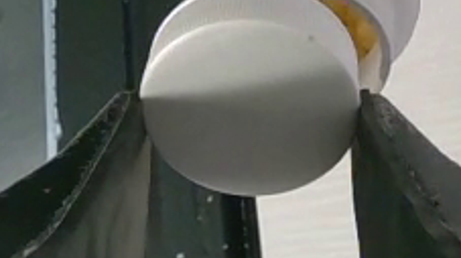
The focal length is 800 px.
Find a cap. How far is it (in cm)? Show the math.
Position in the image: (248, 92)
Endpoints: (141, 88), (358, 88)
Apparent span = 358 - 141 = 217 px
True span: about 3.8 cm
Distance = focal length * true span / apparent span = 800 * 3.8 / 217 = 14.0 cm
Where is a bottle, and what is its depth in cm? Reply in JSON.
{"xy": [303, 17], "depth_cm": 13.4}
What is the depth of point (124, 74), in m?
0.51
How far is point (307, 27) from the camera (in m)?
0.13
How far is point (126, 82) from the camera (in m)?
0.51
